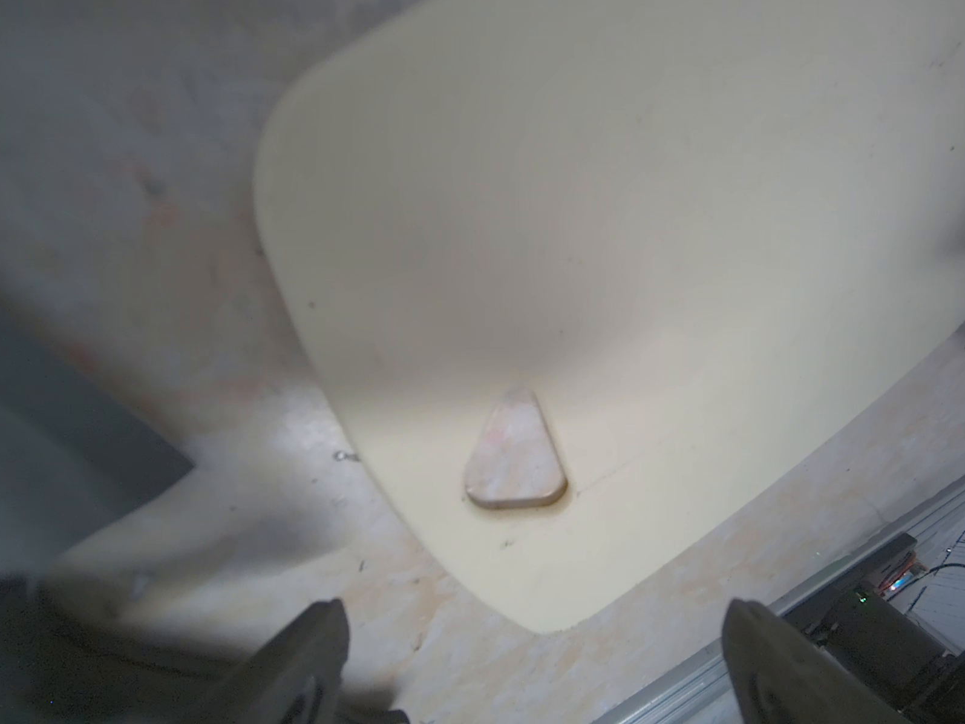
### How far should I advance the hand so its fingertips are level with the board at (676, 213)? No need to be exact.
roughly 39 millimeters

### For a straight-on approach to the board at (676, 213), what lateral and vertical repositioning does the gripper need first? No need to be exact.
36 millimeters right and 77 millimeters up

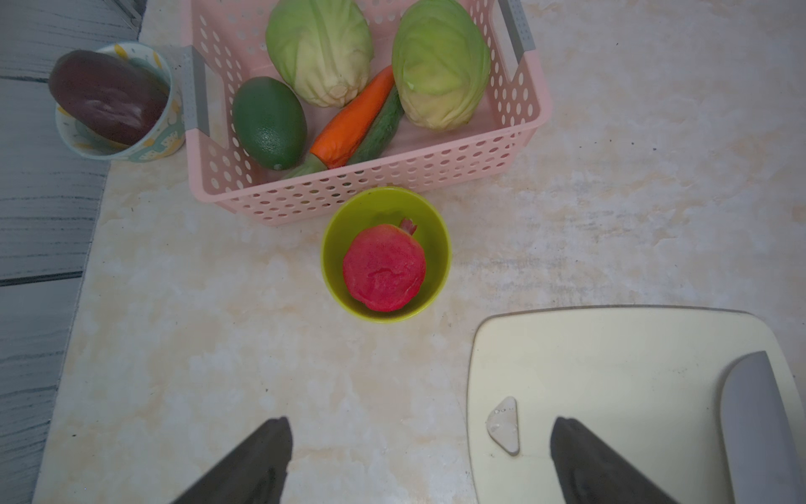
### How far should I advance the hand so its fingertips are level with the lime-green bowl at (382, 205)? No need to be exact.
roughly 191 millimeters

### For a straight-on approach to the patterned bowl at (163, 140), what lateral and vertical repositioning does the gripper need first? No need to be exact.
247 millimeters left and 63 millimeters up

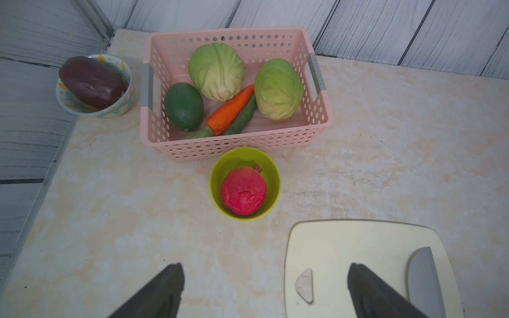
### How far should I advance the hand so its fingertips are level with the patterned bowl at (71, 104)? No need to be exact.
roughly 245 millimeters

### For a straight-on approach to the knife at (425, 292), what lateral and vertical repositioning does the gripper need first? No need to be exact.
270 millimeters right and 214 millimeters down

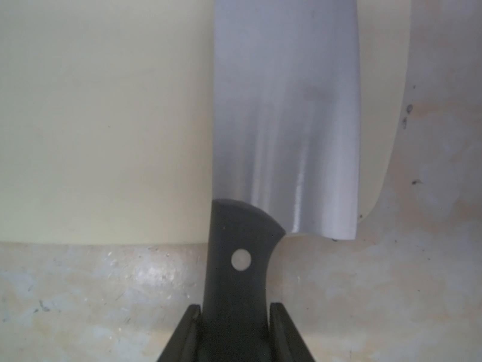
### How far should I advance the hand so its fingertips are level with the pale cream plastic cutting board at (79, 83)? No need to be exact.
roughly 45 millimeters

### For a straight-on approach to the pale cream plastic cutting board at (79, 83), what lateral and vertical repositioning does the gripper need first? No need to be exact.
75 millimeters left and 86 millimeters up

